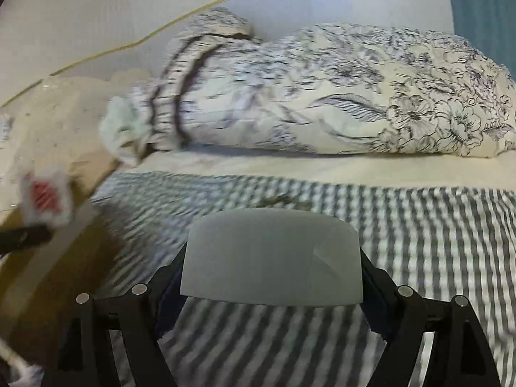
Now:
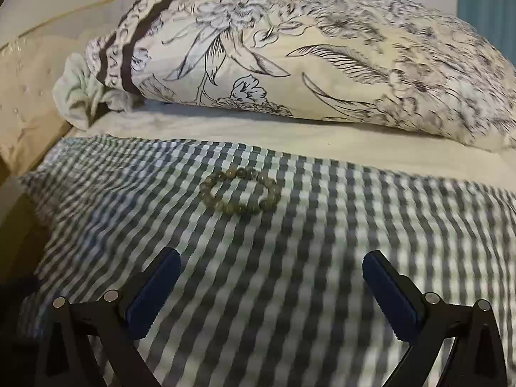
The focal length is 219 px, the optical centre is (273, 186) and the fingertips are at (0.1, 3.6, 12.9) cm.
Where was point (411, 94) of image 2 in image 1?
[406, 124]
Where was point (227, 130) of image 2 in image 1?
[267, 166]
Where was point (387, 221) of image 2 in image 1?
[388, 223]
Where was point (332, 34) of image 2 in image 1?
[340, 84]
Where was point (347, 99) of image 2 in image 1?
[356, 136]
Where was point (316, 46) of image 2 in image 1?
[329, 97]
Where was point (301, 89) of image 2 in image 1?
[321, 132]
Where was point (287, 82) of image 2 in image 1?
[310, 127]
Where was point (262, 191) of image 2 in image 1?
[297, 211]
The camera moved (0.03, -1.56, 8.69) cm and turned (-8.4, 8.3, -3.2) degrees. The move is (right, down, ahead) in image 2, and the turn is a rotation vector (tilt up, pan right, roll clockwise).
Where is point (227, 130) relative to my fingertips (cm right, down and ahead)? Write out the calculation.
Same point in image 1: (267, 166)
Lens distortion: small
With the camera's turn undone = (267, 166) rotated by (8.4, -8.3, 3.2) degrees = (236, 131)
Disparity in x = 236 − 227 = 9 px, too small to triangulate
Estimated depth ≈ 31.6 cm
Right of the camera ≈ -6.8 cm
Down from the camera ≈ -8.5 cm
Offset = (right, down, depth) − fingertips = (-6.8, -8.5, 31.6) − (0.1, 3.6, 12.9) = (-6.9, -12.1, 18.7) cm
Between the fingers? no
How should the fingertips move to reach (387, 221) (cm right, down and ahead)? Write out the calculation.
Same point in image 1: (388, 223)
Lens distortion: too large to triangulate
Estimated depth ≈ 17.9 cm
Right of the camera ≈ 10.4 cm
Down from the camera ≈ 3.2 cm
Offset = (right, down, depth) − fingertips = (10.4, 3.2, 17.9) − (0.1, 3.6, 12.9) = (10.3, -0.4, 5.0) cm
Between the fingers? no
